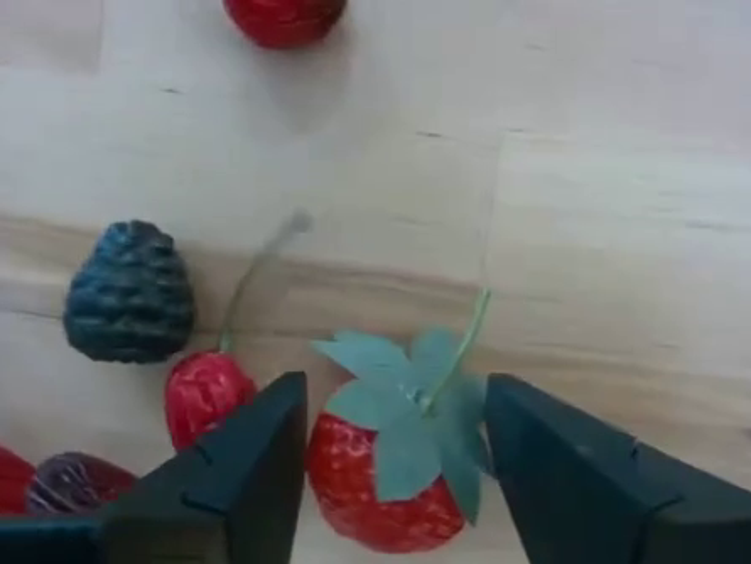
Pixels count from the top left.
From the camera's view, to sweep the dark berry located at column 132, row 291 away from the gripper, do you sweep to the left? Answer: Yes
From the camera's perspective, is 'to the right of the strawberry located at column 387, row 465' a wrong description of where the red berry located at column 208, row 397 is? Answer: Yes
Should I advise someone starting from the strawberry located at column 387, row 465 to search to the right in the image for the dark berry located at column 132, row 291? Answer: No
